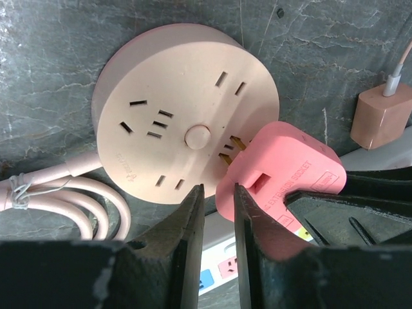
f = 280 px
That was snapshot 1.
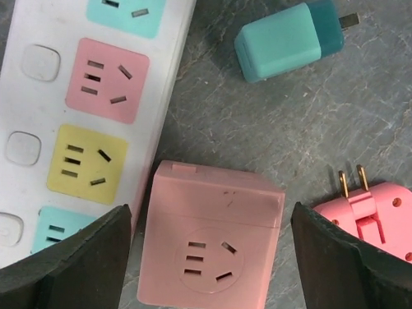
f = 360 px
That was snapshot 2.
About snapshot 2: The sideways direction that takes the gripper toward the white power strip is left.
